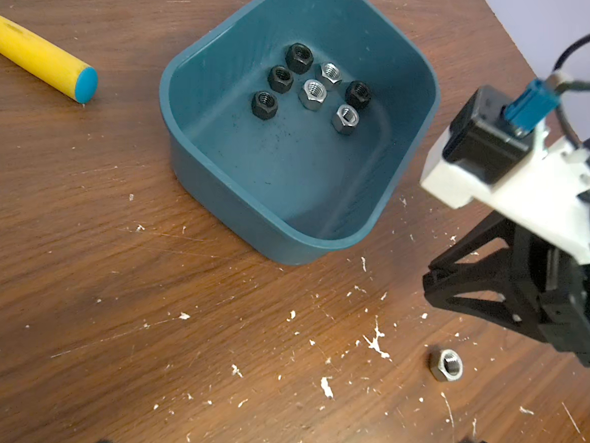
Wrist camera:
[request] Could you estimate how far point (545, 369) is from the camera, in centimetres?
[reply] 33.9
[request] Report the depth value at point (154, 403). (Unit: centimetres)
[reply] 19.6
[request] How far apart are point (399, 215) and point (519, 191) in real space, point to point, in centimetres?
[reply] 17.2
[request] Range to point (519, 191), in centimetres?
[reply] 17.0
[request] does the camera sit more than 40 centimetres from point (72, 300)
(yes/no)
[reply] No.
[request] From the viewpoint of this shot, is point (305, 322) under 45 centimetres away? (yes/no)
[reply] Yes.
